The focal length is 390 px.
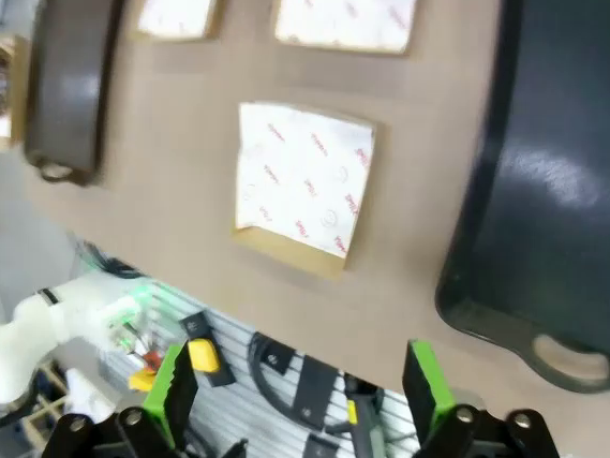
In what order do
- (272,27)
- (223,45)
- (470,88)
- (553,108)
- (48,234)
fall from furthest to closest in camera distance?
1. (48,234)
2. (223,45)
3. (272,27)
4. (470,88)
5. (553,108)

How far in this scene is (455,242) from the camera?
0.296m

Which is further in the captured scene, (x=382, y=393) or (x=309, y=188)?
(x=382, y=393)

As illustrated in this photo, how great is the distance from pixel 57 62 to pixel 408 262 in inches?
25.89

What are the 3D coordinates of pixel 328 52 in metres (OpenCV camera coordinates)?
(0.023, -0.167, 0.343)

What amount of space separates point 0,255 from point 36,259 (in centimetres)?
103.0

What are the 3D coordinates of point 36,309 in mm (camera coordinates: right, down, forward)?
(-506, 148, 602)

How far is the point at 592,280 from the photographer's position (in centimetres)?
26.5

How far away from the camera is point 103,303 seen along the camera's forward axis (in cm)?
70.4

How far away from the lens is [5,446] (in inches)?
98.99

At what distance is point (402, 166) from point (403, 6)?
145mm

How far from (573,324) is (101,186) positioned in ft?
2.054

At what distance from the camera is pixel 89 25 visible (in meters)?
0.491

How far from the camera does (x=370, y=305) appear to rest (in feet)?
1.229

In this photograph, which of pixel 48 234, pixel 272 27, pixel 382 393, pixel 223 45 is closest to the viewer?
pixel 272 27

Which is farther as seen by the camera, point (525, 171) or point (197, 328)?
point (197, 328)

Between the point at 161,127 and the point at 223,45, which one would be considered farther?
the point at 161,127

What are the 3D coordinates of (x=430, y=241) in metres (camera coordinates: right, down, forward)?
(0.112, 0.011, 0.335)

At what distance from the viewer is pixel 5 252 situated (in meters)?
2.857

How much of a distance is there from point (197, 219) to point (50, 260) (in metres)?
2.537

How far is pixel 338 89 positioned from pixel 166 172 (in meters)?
0.244

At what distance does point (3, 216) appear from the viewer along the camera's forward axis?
2728 millimetres

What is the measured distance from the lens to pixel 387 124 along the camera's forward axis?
0.333 metres
